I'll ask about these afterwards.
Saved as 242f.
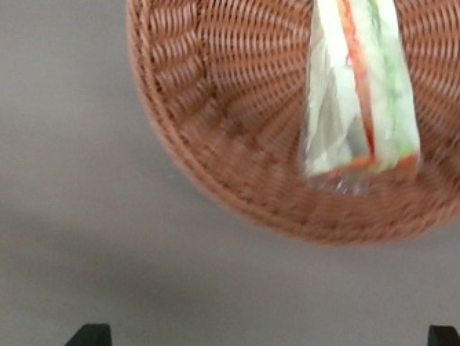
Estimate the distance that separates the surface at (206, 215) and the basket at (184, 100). approx. 113 mm
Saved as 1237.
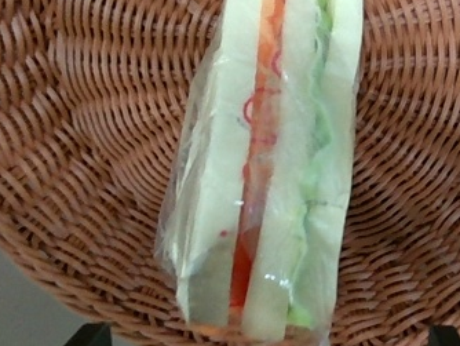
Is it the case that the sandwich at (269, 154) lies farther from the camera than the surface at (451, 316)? no
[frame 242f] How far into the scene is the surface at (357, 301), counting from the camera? approx. 460 mm
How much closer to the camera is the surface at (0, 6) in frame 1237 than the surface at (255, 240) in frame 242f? 220 mm
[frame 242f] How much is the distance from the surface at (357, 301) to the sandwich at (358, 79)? approx. 232 mm
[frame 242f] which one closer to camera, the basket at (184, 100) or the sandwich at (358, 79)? the sandwich
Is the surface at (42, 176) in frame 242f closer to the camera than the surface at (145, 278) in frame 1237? no
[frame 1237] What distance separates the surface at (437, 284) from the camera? approx. 235 mm
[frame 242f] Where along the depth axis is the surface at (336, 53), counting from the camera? approx. 315 mm
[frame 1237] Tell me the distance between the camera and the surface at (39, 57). approx. 264 mm
